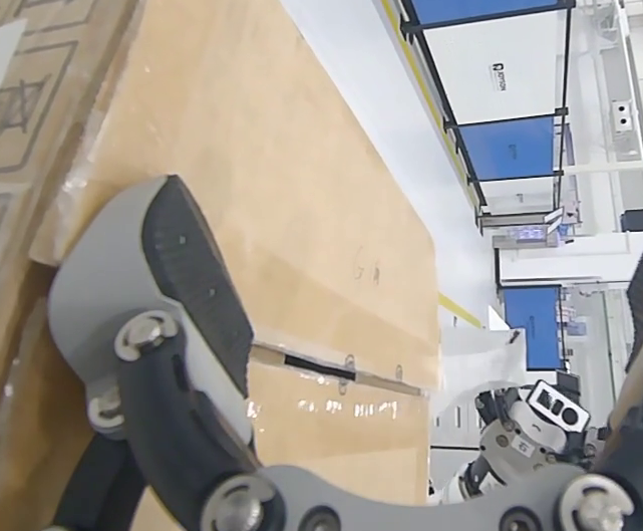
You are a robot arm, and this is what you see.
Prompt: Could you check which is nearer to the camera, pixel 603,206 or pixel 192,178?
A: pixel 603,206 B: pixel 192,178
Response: B: pixel 192,178

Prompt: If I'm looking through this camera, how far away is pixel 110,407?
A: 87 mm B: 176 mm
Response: A: 87 mm

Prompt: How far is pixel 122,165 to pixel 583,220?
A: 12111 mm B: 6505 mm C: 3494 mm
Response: B: 6505 mm

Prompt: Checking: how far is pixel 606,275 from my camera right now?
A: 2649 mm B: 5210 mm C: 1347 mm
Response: B: 5210 mm

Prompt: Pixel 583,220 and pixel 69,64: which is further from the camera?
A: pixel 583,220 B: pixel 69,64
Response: A: pixel 583,220

